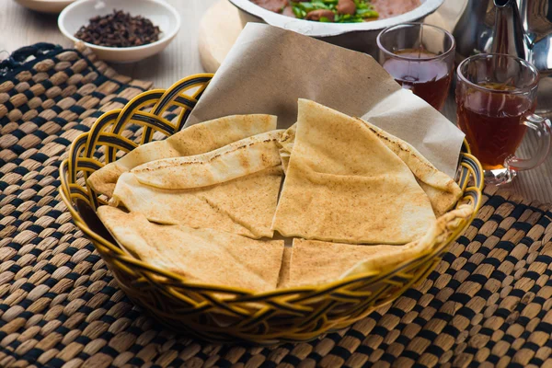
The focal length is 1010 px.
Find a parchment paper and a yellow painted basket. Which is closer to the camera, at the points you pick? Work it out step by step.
Parchment paper: pixel (327, 84), depth ~ 73.1 cm
Yellow painted basket: pixel (233, 302), depth ~ 55.6 cm
Compare the depths: 55.6 < 73.1
Closer to the camera: yellow painted basket
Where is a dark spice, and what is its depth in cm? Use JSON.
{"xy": [119, 30], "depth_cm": 93.6}
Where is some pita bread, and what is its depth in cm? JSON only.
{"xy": [183, 145], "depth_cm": 70.4}
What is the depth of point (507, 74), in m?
0.75
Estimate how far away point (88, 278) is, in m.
0.66
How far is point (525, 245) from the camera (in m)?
0.69
